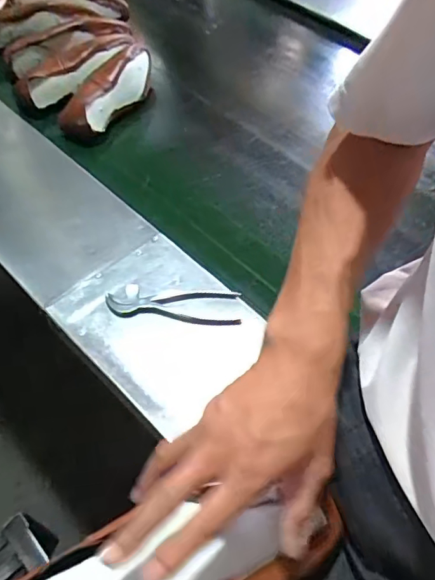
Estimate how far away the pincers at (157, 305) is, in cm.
73.5
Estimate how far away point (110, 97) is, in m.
0.967
